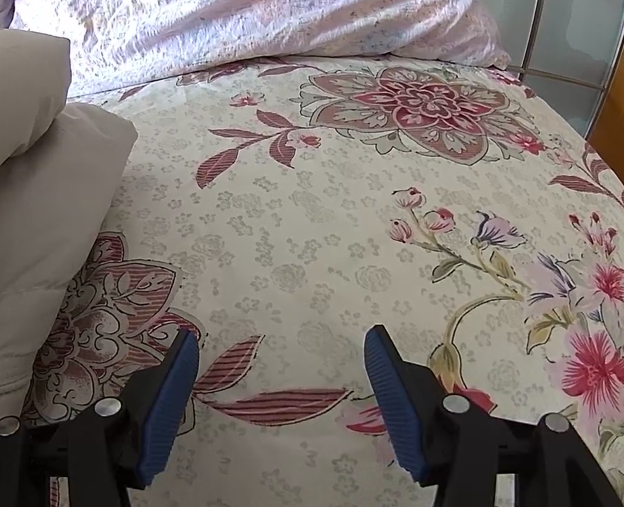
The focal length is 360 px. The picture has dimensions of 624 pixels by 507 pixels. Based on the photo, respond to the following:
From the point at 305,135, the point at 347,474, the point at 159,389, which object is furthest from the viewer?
the point at 305,135

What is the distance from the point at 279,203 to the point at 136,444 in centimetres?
13.7

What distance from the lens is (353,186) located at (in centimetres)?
19.1

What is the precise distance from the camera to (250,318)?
139 millimetres

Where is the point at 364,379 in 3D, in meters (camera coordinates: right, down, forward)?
(0.020, 0.046, 0.125)

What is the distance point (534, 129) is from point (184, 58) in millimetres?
315

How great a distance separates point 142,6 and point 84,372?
32.1 centimetres

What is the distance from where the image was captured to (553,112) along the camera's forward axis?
0.28 meters

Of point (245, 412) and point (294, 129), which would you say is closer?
point (245, 412)

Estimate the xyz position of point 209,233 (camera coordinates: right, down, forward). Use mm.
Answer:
(-49, -10, 167)

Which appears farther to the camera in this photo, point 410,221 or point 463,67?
point 463,67

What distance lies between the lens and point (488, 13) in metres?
0.30

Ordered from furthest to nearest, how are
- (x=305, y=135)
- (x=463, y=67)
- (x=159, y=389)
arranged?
(x=463, y=67) > (x=305, y=135) > (x=159, y=389)

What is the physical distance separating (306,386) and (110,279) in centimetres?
10.0

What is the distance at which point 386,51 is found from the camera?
1.019 feet

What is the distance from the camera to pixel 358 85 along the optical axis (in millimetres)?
276

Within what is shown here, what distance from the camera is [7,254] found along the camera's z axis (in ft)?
0.28

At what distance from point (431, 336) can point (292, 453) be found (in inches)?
2.74

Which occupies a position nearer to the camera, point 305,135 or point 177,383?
point 177,383

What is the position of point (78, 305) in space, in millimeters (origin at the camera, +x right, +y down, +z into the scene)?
(-105, 24, 138)

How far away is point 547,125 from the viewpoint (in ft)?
0.85

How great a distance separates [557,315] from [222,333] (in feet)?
0.50

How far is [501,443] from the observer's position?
0.220 feet
